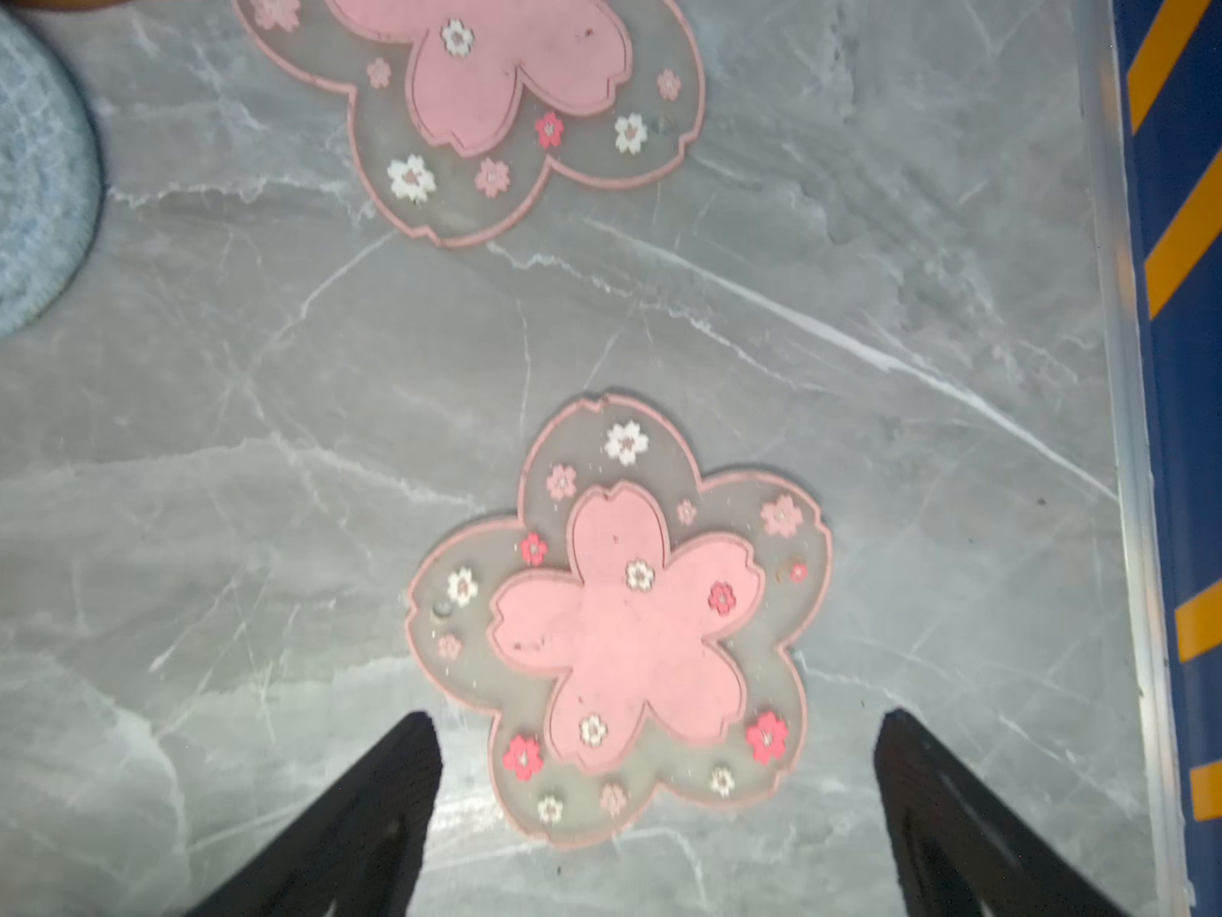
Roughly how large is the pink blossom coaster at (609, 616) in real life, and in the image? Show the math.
Actual span ≈ 15.0 cm
Edge pixels: (496, 788), (780, 478)
Apparent span = √((780 - 496)² + (788 - 478)²) = 420 px
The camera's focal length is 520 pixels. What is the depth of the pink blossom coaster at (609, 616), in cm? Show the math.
Depth = focal length · actual span / apparent span = 520 · 15.0 / 420 = 18.6 cm
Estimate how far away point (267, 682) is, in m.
0.18
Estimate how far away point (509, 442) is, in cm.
18.2
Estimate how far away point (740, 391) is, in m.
0.19
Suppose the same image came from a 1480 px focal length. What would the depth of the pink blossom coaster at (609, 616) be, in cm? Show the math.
Depth = focal length · actual span / apparent span = 1480 · 15.0 / 420 = 52.9 cm
